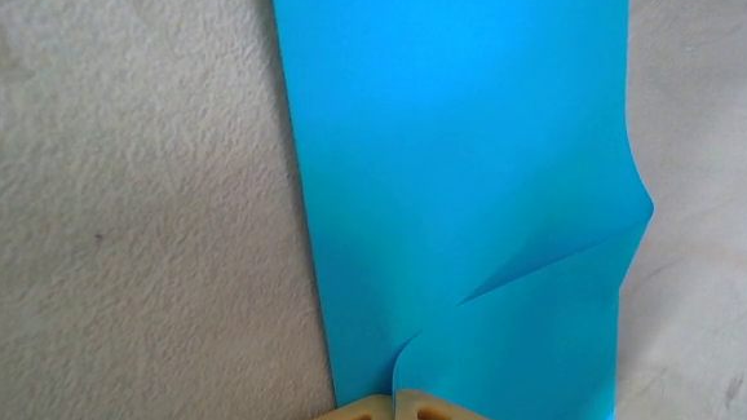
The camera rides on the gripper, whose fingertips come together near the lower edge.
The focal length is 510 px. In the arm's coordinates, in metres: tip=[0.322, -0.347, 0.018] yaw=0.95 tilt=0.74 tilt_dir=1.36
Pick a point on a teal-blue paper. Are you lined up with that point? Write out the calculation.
Teal-blue paper: pixel (478, 207)
Spot straight below the gripper: (386, 411)
Gap right in the picture ~ 0.022 m
Gap up in the picture ~ 0.038 m
Picture right, in the arm's axes = (cos(yaw), sin(yaw)) = (cos(0.95), sin(0.95)) = (0.582, 0.813)
Picture up, in the arm's axes = (-sin(yaw), cos(yaw)) = (-0.813, 0.582)
Move = gap right * picture right + gap up * picture up = 0.022 * (0.582, 0.813) + 0.038 * (-0.813, 0.582) = (-0.018, 0.040) m
Target = tip + move = (0.322, -0.347) + (-0.018, 0.040) = (0.304, -0.307) m
Length of the move = sqrt((-0.018)**2 + 0.040**2) = 0.044 m
Lined up (within 0.02 m)? 0.044 >= 0.02, so no
